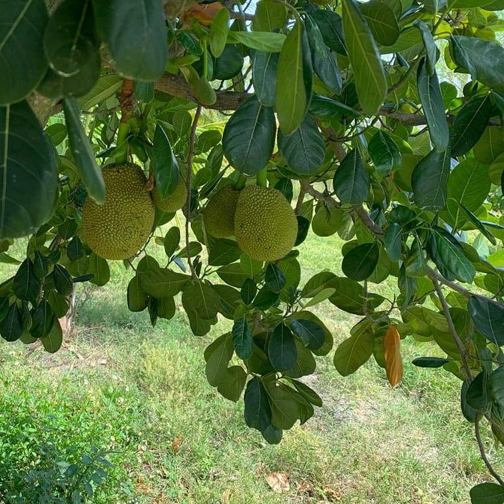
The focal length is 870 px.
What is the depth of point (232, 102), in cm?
196.2
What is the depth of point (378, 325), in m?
2.642
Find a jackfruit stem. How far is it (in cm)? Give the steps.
Location: (122, 142)
Edges: (120, 164), (123, 122)
Size in pixels = sqrt((123 - 120)**2 + (164 - 122)**2) = 42 px
Actual size ~ 9.8 cm
Distance = focal length * actual size / size in pixels = 870 * 9.8 / 42 = 203.0 cm
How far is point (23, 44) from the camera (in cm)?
114.3
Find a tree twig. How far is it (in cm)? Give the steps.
Location: (188, 185)
Edges: (191, 275), (199, 105)
Size in pixels = sqrt((199 - 191)**2 + (275 - 105)**2) = 170 px
Actual size ~ 39.0 cm
Distance = focal length * actual size / size in pixels = 870 * 39.0 / 170 = 199.6 cm
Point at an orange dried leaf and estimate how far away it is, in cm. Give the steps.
Location: (393, 355)
Edges: (391, 325), (394, 386)
Size in pixels = sqrt((394 - 391)**2 + (386 - 325)**2) = 61 px
Actual size ~ 16.7 cm
Distance = focal length * actual size / size in pixels = 870 * 16.7 / 61 = 238.2 cm
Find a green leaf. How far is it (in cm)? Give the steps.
Location: (293, 80)
Edges: (289, 133), (297, 21)
Size in pixels = sqrt((297 - 289)**2 + (133 - 21)**2) = 112 px
Actual size ~ 17.7 cm
Distance = focal length * actual size / size in pixels = 870 * 17.7 / 112 = 137.5 cm
